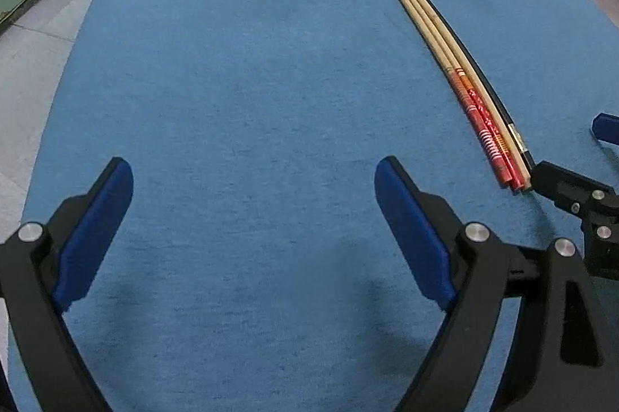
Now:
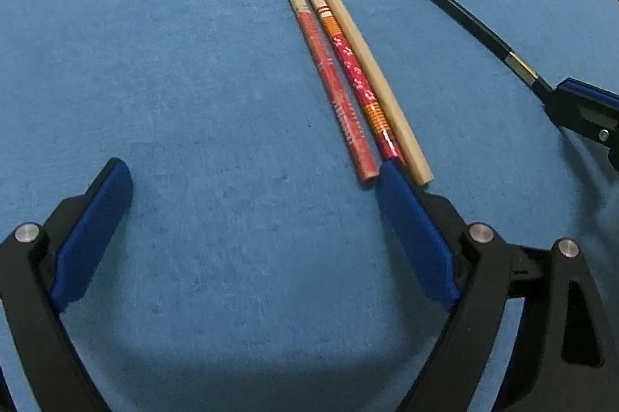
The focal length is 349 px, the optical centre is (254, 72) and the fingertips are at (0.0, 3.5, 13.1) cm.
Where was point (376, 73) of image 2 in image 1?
[499, 116]
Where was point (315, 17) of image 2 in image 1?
[456, 76]
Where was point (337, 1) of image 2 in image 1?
[467, 64]
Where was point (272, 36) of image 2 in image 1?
[427, 89]
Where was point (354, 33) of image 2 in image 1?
[481, 88]
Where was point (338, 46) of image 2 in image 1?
[473, 96]
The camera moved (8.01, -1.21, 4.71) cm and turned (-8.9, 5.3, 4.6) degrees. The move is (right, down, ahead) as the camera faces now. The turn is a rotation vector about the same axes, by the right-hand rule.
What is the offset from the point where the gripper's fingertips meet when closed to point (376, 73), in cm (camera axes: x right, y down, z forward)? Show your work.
Match in image 1: (499, 116)
Lens distortion: too large to triangulate
Depth by eye: about 13.3 cm
Right of the camera: about 4.8 cm
Down from the camera: about 0.1 cm
From the fingertips = (right, down, depth) - fingertips = (4.8, 0.1, 13.3) - (0.0, 3.5, 13.1) = (4.8, -3.4, 0.2) cm
Between the fingers? no
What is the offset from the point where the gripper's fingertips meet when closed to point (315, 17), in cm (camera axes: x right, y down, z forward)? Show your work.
Match in image 1: (456, 76)
Lens distortion: too large to triangulate
Depth by eye: about 15.9 cm
Right of the camera = (x - centre x) * depth / focal length = (315 - 254) * 15.9 / 349 = 2.8 cm
Down from the camera = (y - centre y) * depth / focal length = (17 - 72) * 15.9 / 349 = -2.5 cm
From the fingertips = (right, down, depth) - fingertips = (2.8, -2.5, 15.9) - (0.0, 3.5, 13.1) = (2.8, -6.0, 2.8) cm
Between the fingers? no
